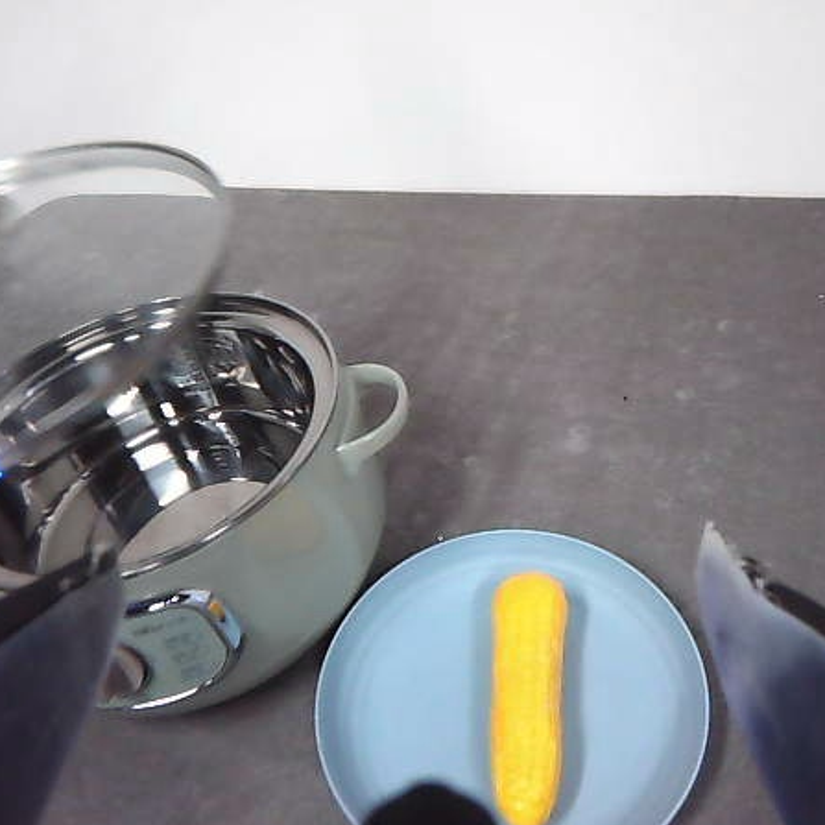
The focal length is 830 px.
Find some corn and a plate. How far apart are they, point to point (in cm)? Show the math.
Corn: pixel (532, 609), depth: about 44.0 cm
Plate: pixel (405, 689), depth: about 45.5 cm
Gap across the image: about 8.2 cm
Depth gap = 45.5 - 44.0 = 1.5 cm
Straight-line distance = sqrt(gap across the image^2 + depth gap^2) = sqrt(8.2^2 + 1.5^2) = 8.3 cm
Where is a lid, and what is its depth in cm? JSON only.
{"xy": [93, 231], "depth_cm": 94.0}
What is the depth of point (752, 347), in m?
0.62
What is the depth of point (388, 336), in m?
0.71
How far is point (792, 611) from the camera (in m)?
0.11
